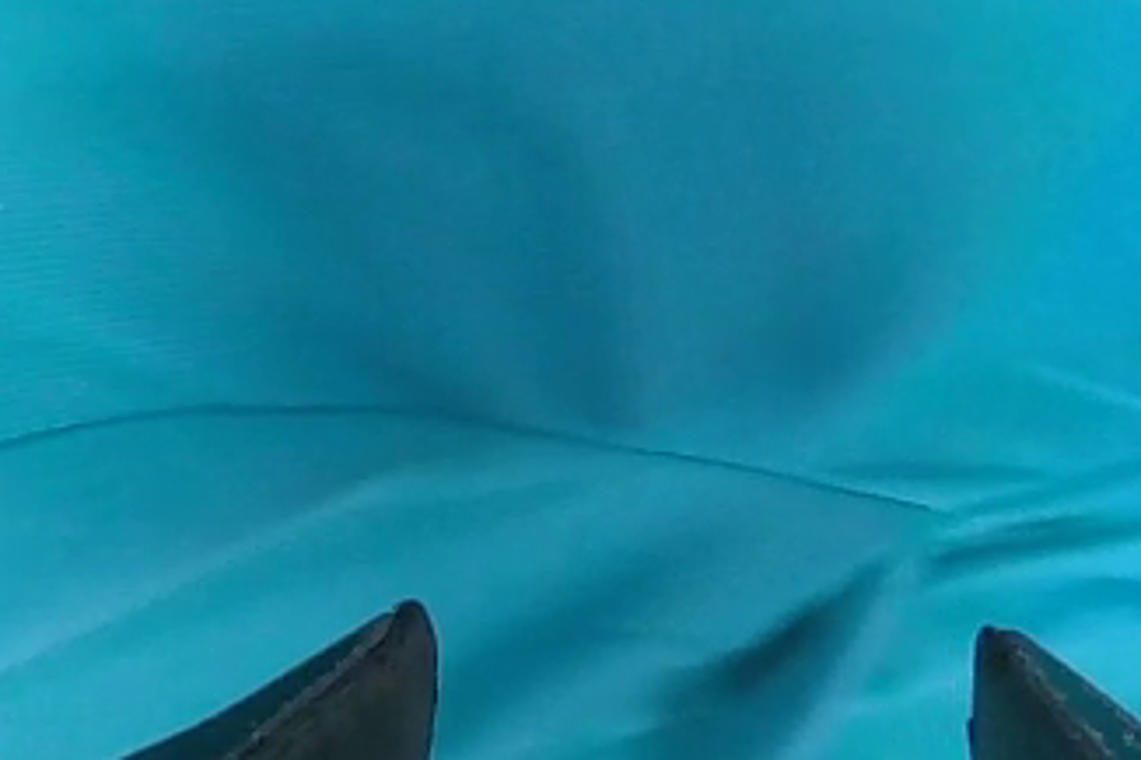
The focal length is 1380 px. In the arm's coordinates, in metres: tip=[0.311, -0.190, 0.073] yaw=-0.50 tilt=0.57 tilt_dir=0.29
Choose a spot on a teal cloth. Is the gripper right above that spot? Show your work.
Teal cloth: at (740, 218)
Going straight down, the gripper lands at: (553, 443)
Offset right in the picture ≈ 0.028 m
Offset up in the picture ≈ 0.030 m
Picture right, in the arm's axes = (cos(yaw), sin(yaw)) = (cos(-0.50), sin(-0.50)) = (0.878, -0.479)
Picture up, in the arm's axes = (-sin(yaw), cos(yaw)) = (0.479, 0.878)
Move = offset right * picture right + offset up * picture up = 0.028 * (0.878, -0.479) + 0.030 * (0.479, 0.878) = (0.039, 0.013) m
Target = tip + move = (0.311, -0.190) + (0.039, 0.013) = (0.350, -0.177) m
Distance to move = sqrt(0.039^2 + 0.013^2) = 0.041 m
Lined up (within 0.02 m)? 0.041 >= 0.02, so no
